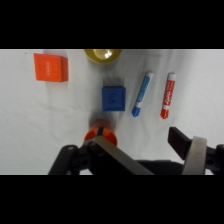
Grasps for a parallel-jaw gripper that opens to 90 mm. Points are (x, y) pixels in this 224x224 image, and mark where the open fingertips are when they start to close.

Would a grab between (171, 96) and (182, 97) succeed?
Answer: No

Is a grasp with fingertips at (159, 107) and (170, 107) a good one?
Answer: Yes

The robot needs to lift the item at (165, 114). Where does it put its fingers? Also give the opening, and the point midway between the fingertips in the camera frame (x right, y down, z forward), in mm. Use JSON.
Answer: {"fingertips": [[160, 96], [173, 97]], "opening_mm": 40, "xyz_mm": [156, -48, 346]}

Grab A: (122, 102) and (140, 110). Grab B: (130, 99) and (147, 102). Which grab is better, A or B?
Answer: B

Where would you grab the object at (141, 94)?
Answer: [[134, 93], [147, 96]]

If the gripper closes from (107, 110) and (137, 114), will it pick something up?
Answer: No

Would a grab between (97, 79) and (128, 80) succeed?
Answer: No

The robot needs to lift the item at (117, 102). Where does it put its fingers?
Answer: [[98, 98], [128, 97]]

